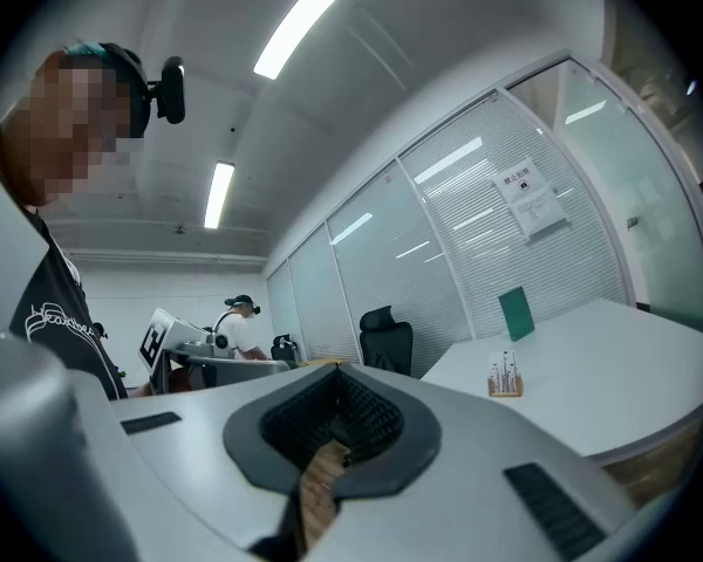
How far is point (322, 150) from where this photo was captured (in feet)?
7.459

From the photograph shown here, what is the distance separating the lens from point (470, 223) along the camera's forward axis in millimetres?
1095

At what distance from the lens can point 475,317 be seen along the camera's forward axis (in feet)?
3.540

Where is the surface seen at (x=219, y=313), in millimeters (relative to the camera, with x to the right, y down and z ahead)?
(-2598, 646, 2957)

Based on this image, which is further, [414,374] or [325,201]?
[325,201]

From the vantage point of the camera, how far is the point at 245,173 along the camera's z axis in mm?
2358

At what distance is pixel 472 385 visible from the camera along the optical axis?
0.542 m

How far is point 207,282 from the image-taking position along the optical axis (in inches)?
118.99

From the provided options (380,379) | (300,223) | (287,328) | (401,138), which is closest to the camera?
(380,379)

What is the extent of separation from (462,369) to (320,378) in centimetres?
90.2

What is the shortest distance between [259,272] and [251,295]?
62.4cm

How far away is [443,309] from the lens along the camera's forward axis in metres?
1.243

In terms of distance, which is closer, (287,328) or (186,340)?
(186,340)

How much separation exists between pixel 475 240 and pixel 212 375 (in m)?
1.420

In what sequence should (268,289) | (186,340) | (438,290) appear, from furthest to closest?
(268,289)
(438,290)
(186,340)

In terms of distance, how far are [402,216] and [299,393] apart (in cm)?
160.2

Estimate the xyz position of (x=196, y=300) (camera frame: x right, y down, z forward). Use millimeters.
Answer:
(-3038, 389, 2757)

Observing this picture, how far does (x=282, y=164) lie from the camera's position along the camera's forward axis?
2439 millimetres

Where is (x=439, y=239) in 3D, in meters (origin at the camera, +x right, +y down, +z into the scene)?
(0.672, -0.313, 1.251)

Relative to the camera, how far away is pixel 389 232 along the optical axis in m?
1.572

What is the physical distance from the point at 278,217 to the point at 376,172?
93.81 inches

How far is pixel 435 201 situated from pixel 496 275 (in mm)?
713

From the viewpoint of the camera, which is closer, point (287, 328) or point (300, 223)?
point (300, 223)
